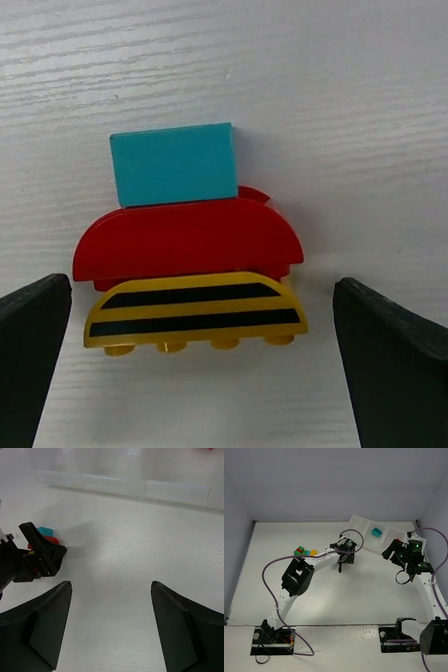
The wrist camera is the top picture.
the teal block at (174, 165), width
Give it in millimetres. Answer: About 19 mm.
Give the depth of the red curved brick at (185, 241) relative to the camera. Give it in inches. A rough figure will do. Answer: About 5 in.
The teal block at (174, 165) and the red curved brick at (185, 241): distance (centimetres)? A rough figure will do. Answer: About 2 cm.
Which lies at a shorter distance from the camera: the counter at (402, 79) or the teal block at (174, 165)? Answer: The teal block.
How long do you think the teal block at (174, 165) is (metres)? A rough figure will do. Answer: About 0.03 m.
